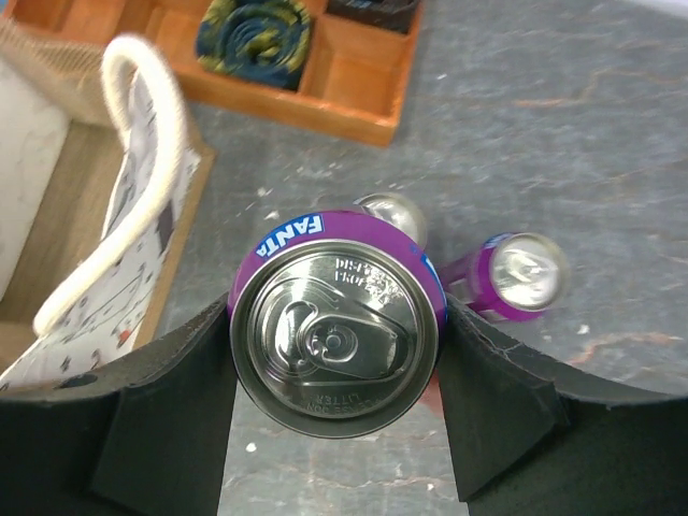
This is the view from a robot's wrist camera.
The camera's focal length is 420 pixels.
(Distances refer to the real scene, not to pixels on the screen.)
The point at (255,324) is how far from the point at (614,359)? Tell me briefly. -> Straight line: 40.5 centimeters.
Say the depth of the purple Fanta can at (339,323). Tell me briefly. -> 11.0 centimeters from the camera.
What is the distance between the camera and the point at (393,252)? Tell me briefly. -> 11.2 centimeters from the camera.
